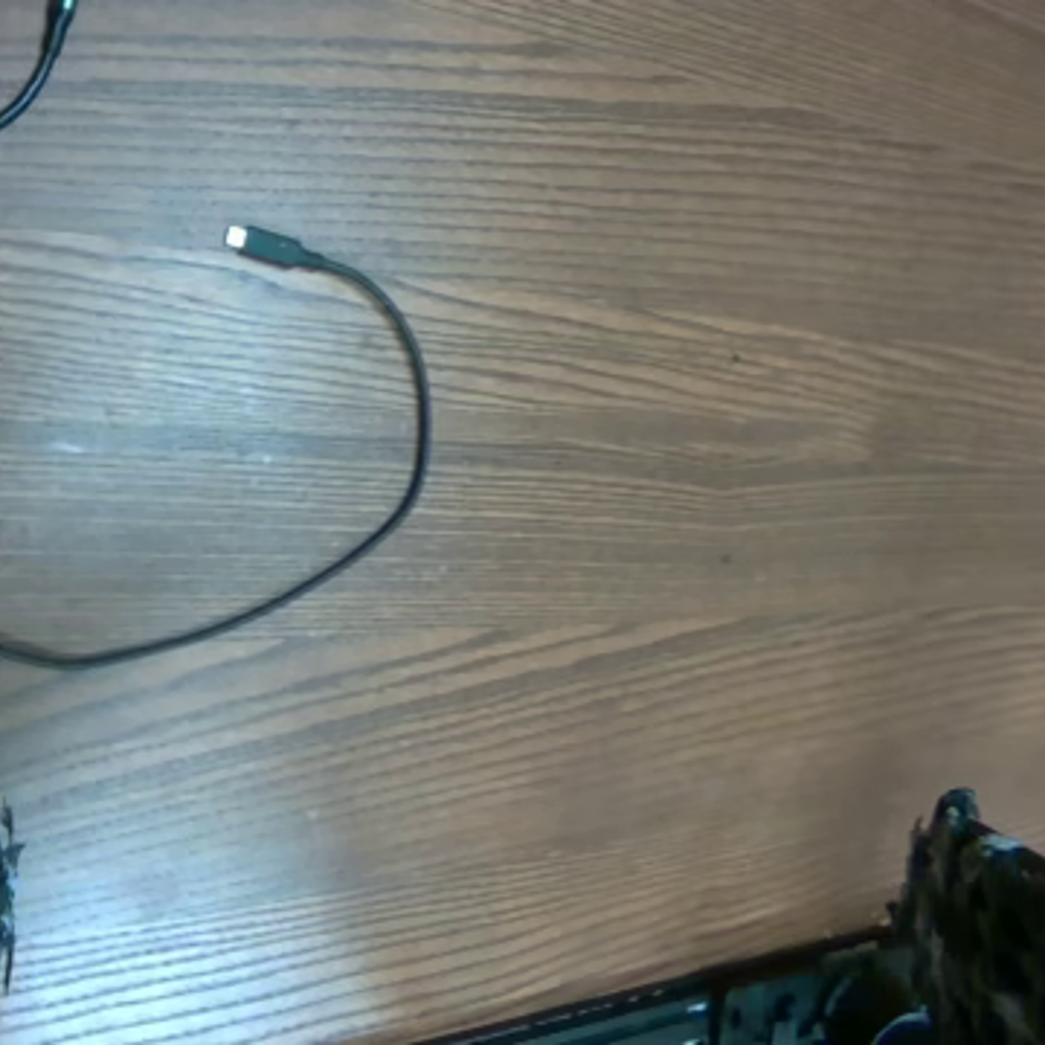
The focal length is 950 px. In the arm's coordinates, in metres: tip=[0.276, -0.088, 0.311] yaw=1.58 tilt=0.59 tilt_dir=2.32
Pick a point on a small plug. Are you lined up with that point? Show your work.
Small plug: pixel (256, 245)
Spot straight below the gripper: (114, 553)
Error right in the image ≈ 0.058 m
Error up in the image ≈ 0.129 m
Image right, in the arm's axes = (cos(yaw), sin(yaw)) = (cos(1.58), sin(1.58)) = (-0.009, 1.000)
Image up, in the arm's axes = (-sin(yaw), cos(yaw)) = (-1.000, -0.009)
Move = error right × image right + error up × image up = 0.058 × (-0.009, 1.000) + 0.129 × (-1.000, -0.009) = (-0.130, 0.057) m
Goal = tip + move = (0.276, -0.088) + (-0.130, 0.057) = (0.146, -0.031) m
Distance to move = √((-0.130)² + 0.057²) = 0.142 m
Lined up (within 0.02 m)? 0.142 ≥ 0.02, so no
